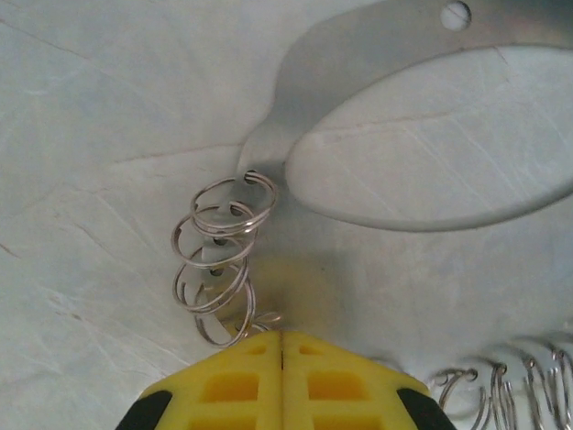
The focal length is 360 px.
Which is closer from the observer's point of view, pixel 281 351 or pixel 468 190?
pixel 281 351

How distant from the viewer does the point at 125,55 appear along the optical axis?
9.9 centimetres

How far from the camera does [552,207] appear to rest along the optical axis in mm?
113

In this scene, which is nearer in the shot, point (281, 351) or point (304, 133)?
point (281, 351)

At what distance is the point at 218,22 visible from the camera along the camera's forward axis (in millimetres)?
100

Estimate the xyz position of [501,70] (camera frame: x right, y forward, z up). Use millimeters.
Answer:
(64, 107, 43)

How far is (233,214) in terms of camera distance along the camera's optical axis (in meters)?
0.105

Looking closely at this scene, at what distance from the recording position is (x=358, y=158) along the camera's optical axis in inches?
4.19

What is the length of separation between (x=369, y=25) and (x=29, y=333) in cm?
13.4

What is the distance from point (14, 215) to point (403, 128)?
11.5cm

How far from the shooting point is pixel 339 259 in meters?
0.109

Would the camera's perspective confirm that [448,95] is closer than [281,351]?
No

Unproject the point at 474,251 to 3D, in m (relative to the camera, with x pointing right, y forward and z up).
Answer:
(0.058, 0.112, -0.011)

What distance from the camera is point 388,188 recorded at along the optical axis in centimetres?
10.8

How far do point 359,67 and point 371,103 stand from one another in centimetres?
1.1

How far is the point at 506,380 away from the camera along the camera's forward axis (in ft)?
0.384

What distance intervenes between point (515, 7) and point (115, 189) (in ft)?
0.419

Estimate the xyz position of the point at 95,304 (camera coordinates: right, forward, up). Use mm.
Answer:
(-56, 104, -26)

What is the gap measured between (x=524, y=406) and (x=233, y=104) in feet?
0.439

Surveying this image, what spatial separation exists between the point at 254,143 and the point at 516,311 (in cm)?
9.8

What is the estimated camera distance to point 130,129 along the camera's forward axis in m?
0.101
